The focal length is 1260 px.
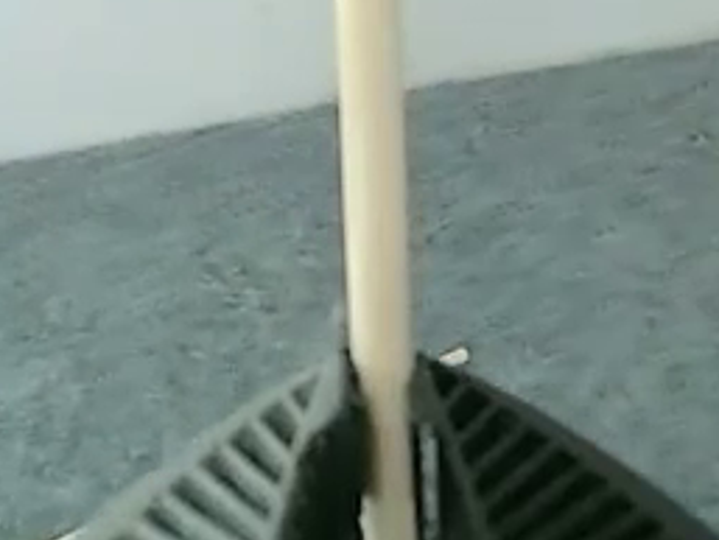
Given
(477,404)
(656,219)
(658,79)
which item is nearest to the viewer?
(477,404)

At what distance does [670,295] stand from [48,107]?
0.796 ft

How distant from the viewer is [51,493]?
0.389 metres

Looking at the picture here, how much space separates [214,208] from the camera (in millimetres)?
476

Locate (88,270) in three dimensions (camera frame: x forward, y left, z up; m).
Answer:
(0.456, 0.094, 0.001)

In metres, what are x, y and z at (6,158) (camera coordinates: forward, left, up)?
(0.502, 0.134, 0.044)

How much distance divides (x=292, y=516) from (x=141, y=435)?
12.11 inches

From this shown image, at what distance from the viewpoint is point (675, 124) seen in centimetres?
49.5

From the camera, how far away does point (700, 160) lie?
479 millimetres

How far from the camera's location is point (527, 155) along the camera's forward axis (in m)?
0.486

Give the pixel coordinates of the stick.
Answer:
[353,48]

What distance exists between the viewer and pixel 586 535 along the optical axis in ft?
0.324

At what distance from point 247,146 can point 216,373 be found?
11.6 cm

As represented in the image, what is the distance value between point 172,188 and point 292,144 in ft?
0.164

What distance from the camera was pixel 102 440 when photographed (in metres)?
0.402

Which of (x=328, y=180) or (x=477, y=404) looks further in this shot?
(x=328, y=180)

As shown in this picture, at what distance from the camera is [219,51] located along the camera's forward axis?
1.608 ft

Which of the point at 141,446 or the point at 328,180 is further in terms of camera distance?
the point at 328,180
